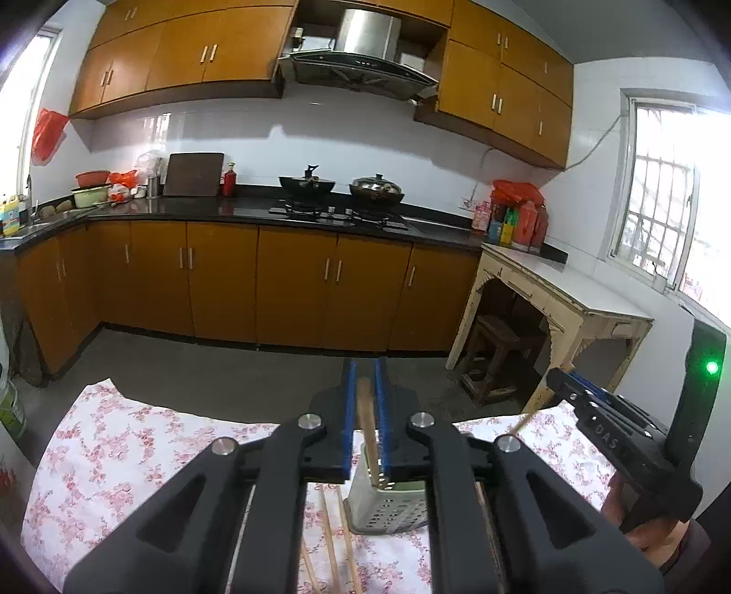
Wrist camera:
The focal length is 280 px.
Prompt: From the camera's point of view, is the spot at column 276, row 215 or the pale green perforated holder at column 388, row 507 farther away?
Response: spot at column 276, row 215

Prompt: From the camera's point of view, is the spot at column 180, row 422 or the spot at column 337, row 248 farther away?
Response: spot at column 337, row 248

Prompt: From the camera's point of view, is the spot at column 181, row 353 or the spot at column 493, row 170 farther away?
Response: spot at column 493, row 170

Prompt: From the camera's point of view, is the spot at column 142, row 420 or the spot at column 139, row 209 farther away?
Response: spot at column 139, row 209

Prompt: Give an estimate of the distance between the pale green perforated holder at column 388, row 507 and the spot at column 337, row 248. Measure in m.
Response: 1.21

